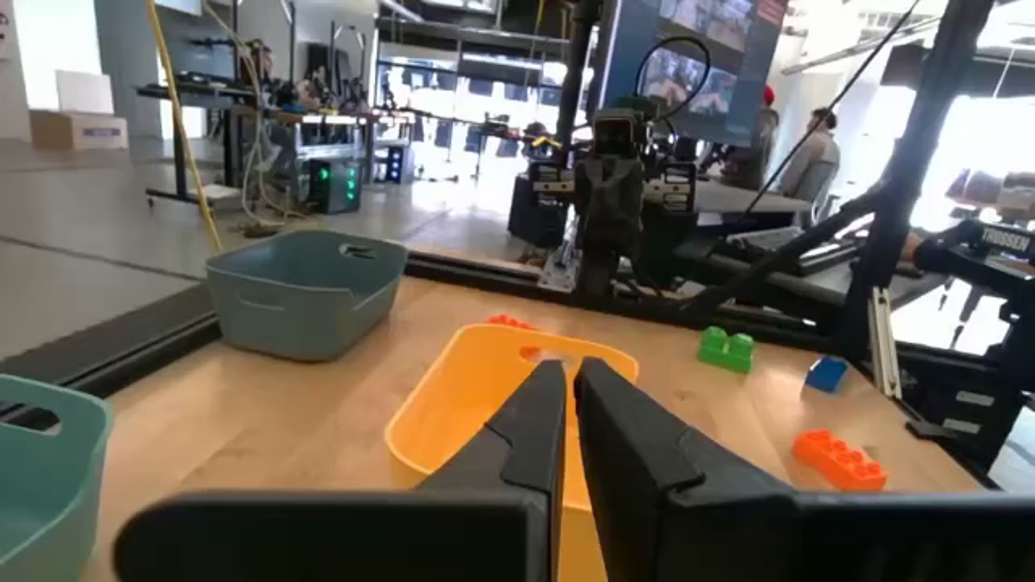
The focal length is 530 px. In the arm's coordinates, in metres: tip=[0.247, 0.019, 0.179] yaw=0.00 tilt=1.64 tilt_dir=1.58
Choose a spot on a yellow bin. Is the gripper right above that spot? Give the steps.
Yellow bin: at (487, 362)
Spot straight below the gripper: below the image
Gap right in the image ≈ -0.021 m
Gap up in the image ≈ 0.307 m
Image right, in the arm's axes = (cos(yaw), sin(yaw)) = (cos(0.00), sin(0.00)) = (1.000, 0.000)
Image up, in the arm's axes = (-sin(yaw), cos(yaw)) = (0.000, 1.000)
Move = gap right × image right + gap up × image up = -0.021 × (1.000, 0.000) + 0.307 × (0.000, 1.000) = (-0.021, 0.307) m
New position = tip + move = (0.247, 0.019) + (-0.021, 0.307) = (0.226, 0.326) m
Length of the move = √((-0.021)² + 0.307²) = 0.308 m
Lined up (within 0.02 m)? 0.308 ≥ 0.02, so no
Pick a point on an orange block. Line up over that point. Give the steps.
Orange block: at (849, 469)
Spot straight below the gripper: below the image
Gap right in the image ≈ 0.282 m
Gap up in the image ≈ 0.267 m
Image right, in the arm's axes = (cos(yaw), sin(yaw)) = (cos(0.00), sin(0.00)) = (1.000, 0.000)
Image up, in the arm's axes = (-sin(yaw), cos(yaw)) = (0.000, 1.000)
Move = gap right × image right + gap up × image up = 0.282 × (1.000, 0.000) + 0.267 × (0.000, 1.000) = (0.282, 0.267) m
New position = tip + move = (0.247, 0.019) + (0.282, 0.267) = (0.529, 0.286) m
Length of the move = √(0.282² + 0.267²) = 0.388 m
Already lined up (within 0.02 m)? 0.388 ≥ 0.02, so no
